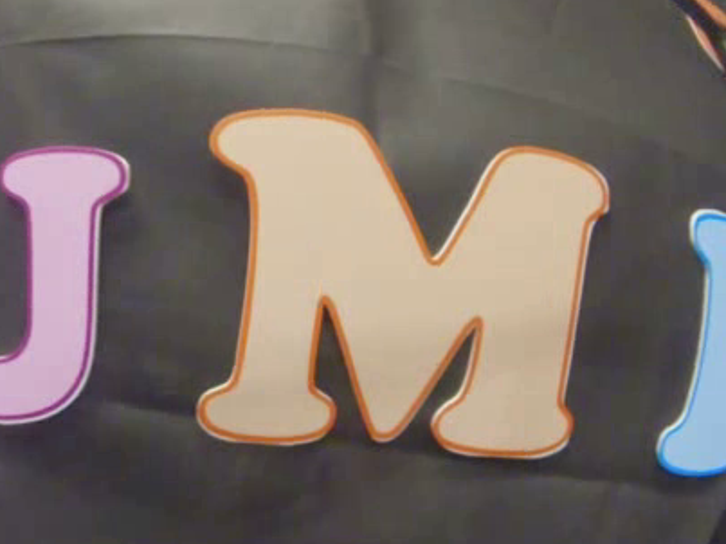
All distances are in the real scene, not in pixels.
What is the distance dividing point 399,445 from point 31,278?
0.356 meters

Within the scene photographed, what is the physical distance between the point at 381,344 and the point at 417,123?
21.6 centimetres

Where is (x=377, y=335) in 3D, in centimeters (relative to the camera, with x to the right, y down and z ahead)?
(1.2, 5.6, 46.6)

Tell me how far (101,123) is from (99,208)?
90 millimetres

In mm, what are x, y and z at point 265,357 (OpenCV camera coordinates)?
(-77, 77, 449)

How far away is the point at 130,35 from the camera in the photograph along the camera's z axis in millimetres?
476

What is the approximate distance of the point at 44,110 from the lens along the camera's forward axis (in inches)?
17.88

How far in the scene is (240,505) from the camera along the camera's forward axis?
0.440m

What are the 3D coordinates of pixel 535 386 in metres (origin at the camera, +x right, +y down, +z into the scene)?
(0.161, 0.099, 0.494)

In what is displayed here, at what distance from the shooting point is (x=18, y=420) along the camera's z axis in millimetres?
410

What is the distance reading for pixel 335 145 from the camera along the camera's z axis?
45.8 cm

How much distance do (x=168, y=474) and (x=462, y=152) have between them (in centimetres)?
40.5

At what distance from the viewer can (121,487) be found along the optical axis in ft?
1.382

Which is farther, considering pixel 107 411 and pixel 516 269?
pixel 516 269

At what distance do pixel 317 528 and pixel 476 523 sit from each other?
151mm

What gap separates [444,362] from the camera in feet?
1.573

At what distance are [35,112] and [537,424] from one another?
54.6 cm

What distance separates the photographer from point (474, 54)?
0.531 m

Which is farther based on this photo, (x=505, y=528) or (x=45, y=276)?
(x=505, y=528)

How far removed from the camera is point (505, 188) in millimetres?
497
